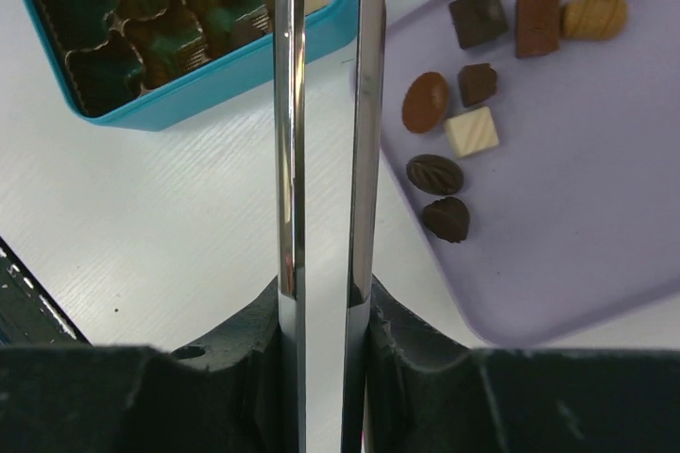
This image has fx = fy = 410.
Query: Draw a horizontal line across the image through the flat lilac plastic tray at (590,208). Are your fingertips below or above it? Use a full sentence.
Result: In the image, the fingertips are below the flat lilac plastic tray at (590,208).
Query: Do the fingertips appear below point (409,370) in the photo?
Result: No.
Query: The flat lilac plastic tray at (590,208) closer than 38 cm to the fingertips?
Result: yes
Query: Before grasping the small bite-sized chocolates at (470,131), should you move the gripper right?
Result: yes
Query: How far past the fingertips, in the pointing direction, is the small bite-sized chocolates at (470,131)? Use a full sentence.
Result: Counting only the direction the gripper points, the small bite-sized chocolates at (470,131) is ahead of the jaw tips by 4.4 in.
